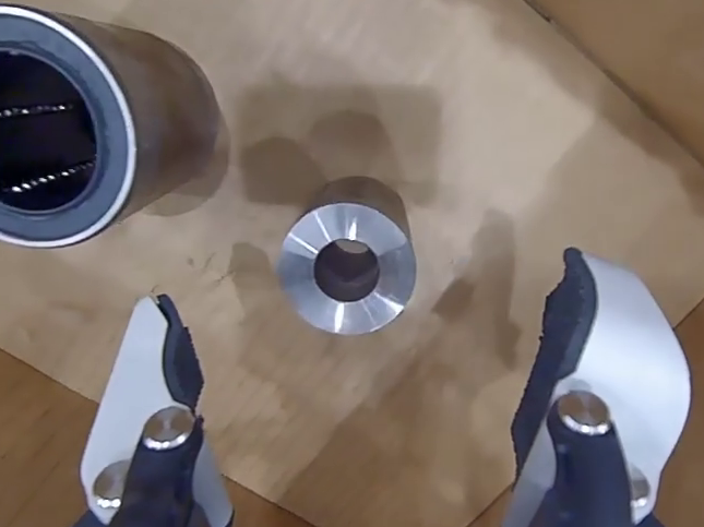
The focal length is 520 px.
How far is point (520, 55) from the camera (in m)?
0.166
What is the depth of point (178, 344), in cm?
10.4
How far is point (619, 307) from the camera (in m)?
0.092
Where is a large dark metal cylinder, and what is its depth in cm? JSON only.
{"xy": [33, 128], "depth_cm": 13.3}
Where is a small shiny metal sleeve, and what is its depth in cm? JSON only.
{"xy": [348, 256], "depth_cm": 14.7}
